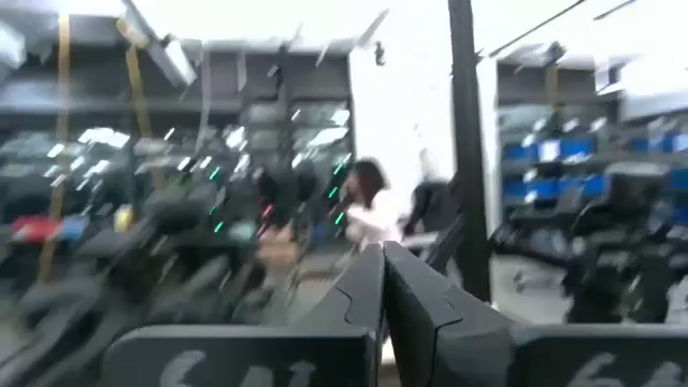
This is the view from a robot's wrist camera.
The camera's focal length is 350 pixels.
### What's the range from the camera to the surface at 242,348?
0.04 metres

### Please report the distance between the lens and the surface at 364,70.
3.39 metres

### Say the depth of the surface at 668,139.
3.26 metres

